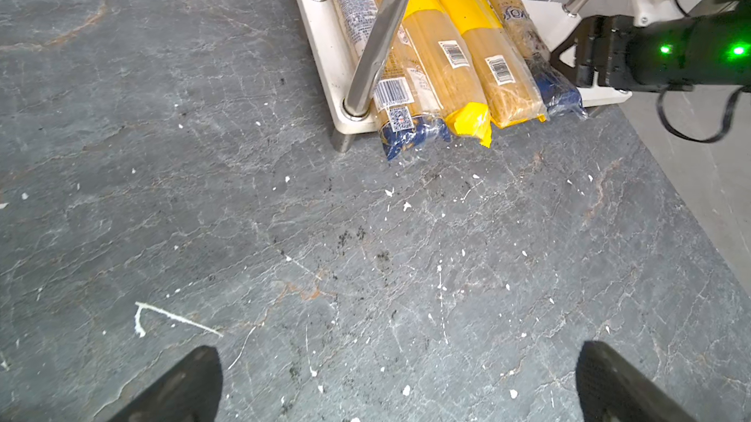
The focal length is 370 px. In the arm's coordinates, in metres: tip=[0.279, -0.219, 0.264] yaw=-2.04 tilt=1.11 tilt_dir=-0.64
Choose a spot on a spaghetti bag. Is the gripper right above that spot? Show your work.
Spaghetti bag: pixel (560, 95)
Where the gripper would land: (291, 415)
Gap right in the image ≈ 0.262 m
Gap up in the image ≈ 0.306 m
Image right, in the arm's axes = (cos(yaw), sin(yaw)) = (cos(-2.04), sin(-2.04)) = (-0.452, -0.892)
Image up, in the arm's axes = (-sin(yaw), cos(yaw)) = (0.892, -0.452)
Move = gap right × image right + gap up × image up = 0.262 × (-0.452, -0.892) + 0.306 × (0.892, -0.452) = (0.155, -0.372) m
Target = tip + move = (0.279, -0.219) + (0.155, -0.372) = (0.434, -0.591) m
Length of the move = √(0.155² + (-0.372)²) = 0.403 m
Lined up (within 0.02 m)? 0.403 ≥ 0.02, so no
